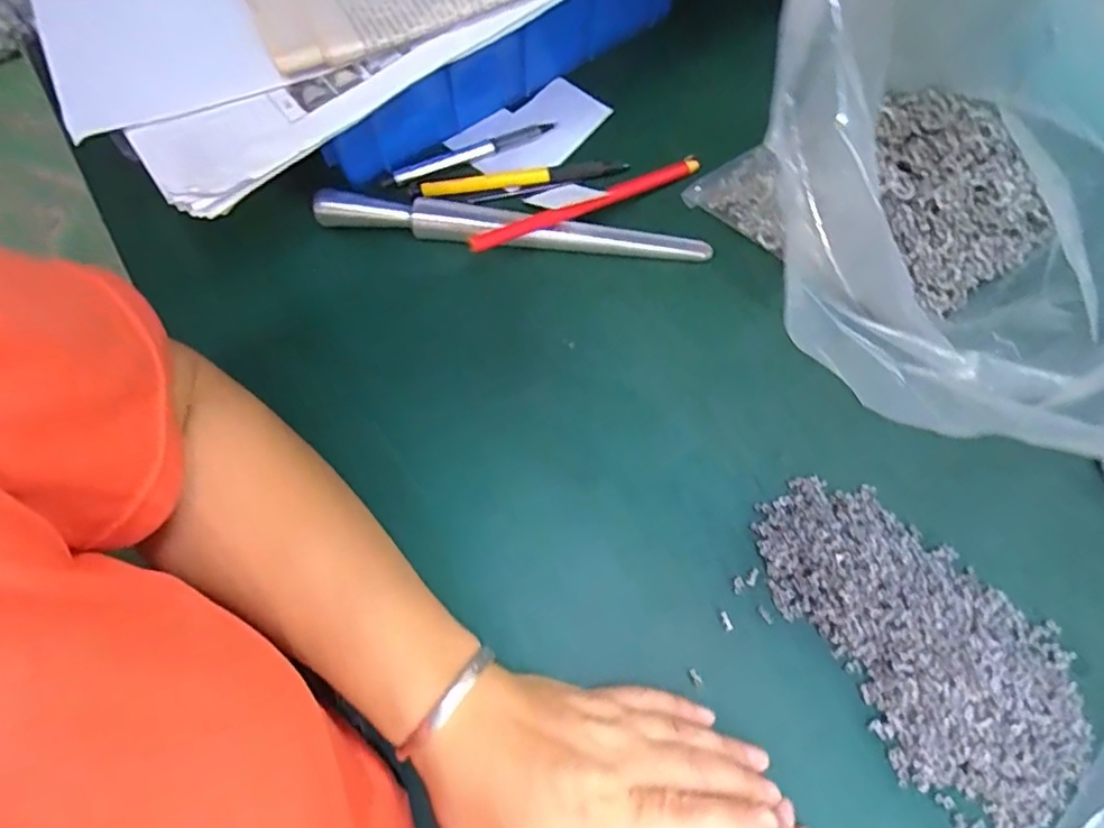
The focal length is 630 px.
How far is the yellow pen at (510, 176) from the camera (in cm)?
40.6
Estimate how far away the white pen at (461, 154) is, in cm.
41.4
